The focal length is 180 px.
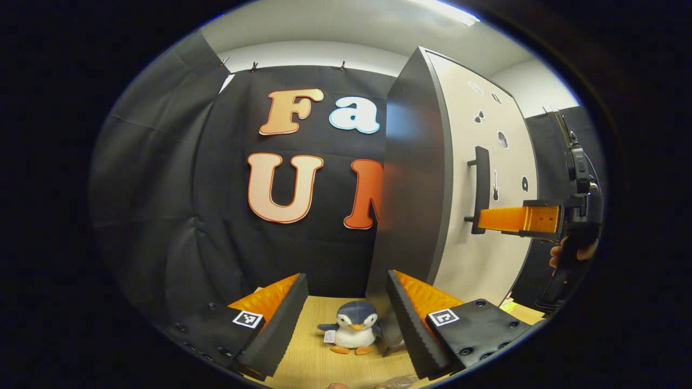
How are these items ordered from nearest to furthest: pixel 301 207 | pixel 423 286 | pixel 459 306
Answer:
1. pixel 459 306
2. pixel 423 286
3. pixel 301 207

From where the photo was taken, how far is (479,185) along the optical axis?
18.6 cm

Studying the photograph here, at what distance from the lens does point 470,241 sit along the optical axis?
0.216 meters

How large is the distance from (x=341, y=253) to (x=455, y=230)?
48.8 cm

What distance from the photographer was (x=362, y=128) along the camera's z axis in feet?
2.230

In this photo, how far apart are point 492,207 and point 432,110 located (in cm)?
22.1

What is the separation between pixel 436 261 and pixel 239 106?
0.975 m

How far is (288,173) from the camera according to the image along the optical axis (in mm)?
625

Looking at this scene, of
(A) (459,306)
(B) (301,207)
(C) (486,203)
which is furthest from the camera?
(B) (301,207)

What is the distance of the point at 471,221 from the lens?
0.199 metres

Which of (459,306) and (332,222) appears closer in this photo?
(459,306)

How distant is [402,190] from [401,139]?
0.500ft

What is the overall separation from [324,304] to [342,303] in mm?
73

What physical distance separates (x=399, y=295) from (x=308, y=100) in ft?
2.725

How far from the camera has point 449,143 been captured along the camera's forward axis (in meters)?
0.219

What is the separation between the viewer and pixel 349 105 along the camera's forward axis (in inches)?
27.35

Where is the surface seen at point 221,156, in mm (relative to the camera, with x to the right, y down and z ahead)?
(-543, -197, 600)

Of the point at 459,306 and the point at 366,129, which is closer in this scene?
the point at 459,306

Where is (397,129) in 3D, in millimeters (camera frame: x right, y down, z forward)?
(146, -209, 430)

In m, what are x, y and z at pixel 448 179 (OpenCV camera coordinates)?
(0.150, -0.029, 0.218)

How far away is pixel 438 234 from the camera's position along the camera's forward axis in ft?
0.716

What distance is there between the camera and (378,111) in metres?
0.701
